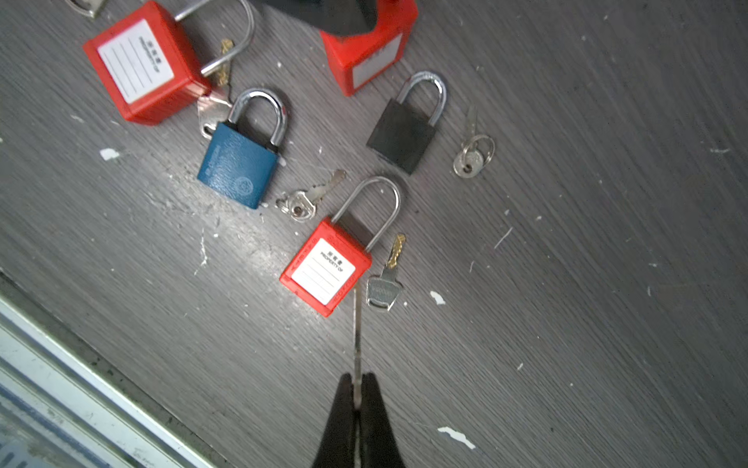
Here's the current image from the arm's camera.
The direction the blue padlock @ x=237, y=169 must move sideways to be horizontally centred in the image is right.
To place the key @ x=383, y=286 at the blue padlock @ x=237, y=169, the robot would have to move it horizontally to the left in the image.
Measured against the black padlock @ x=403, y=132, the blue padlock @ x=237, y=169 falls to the left in the image.
